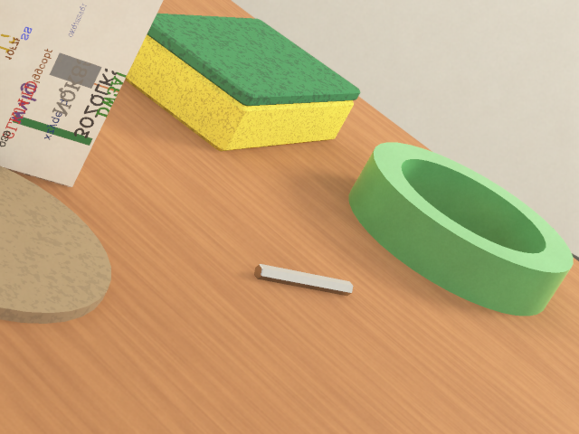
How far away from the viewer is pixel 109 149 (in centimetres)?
55.0

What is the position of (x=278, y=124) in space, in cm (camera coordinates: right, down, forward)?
(-0.5, -4.2, 63.4)

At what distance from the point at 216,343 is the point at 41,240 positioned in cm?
6.6

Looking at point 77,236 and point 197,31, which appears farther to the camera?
point 197,31

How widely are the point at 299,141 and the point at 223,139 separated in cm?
6.9

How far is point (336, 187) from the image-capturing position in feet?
2.103

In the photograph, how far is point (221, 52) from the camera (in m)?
0.629

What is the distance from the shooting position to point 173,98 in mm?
615

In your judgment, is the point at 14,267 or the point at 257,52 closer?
the point at 14,267

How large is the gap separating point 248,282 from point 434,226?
0.380ft

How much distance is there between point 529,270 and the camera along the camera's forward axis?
596 millimetres

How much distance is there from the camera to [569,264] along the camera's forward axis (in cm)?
62.8

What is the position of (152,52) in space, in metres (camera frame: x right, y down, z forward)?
(-0.061, -0.073, 0.618)

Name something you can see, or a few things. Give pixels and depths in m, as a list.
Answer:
- sponge [239,82]: 0.603 m

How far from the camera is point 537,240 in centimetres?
64.9

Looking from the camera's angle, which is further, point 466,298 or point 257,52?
point 257,52

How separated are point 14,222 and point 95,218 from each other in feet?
0.153

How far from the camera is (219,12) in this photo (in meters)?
0.807
